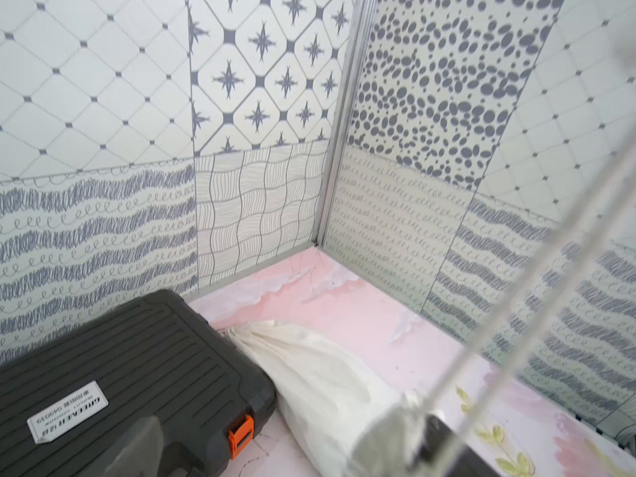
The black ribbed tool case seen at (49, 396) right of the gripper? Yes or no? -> No.
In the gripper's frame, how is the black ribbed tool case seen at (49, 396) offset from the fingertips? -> 28.0 cm to the left, 20.3 cm down, 18.8 cm forward.
